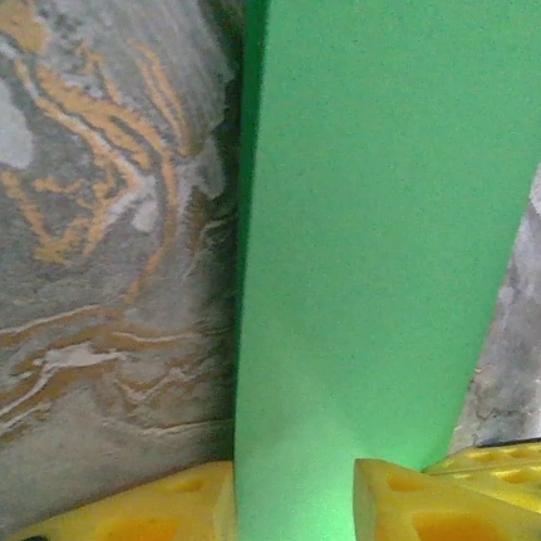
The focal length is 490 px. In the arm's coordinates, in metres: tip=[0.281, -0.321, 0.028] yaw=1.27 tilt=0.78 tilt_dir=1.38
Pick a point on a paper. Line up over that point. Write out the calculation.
Paper: at (393, 251)
Spot straight below the gripper: (261, 464)
Error right in the picture ≈ 0.032 m
Error up in the picture ≈ 0.039 m
Picture right, in the arm's axes = (cos(yaw), sin(yaw)) = (cos(1.27), sin(1.27)) = (0.296, 0.955)
Picture up, in the arm's axes = (-sin(yaw), cos(yaw)) = (-0.955, 0.296)
Move = error right * picture right + error up * picture up = 0.032 * (0.296, 0.955) + 0.039 * (-0.955, 0.296) = (-0.028, 0.042) m
Target = tip + move = (0.281, -0.321) + (-0.028, 0.042) = (0.253, -0.279) m
Length of the move = sqrt((-0.028)^2 + 0.042^2) = 0.050 m
Already lined up (within 0.02 m)? 0.050 >= 0.02, so no
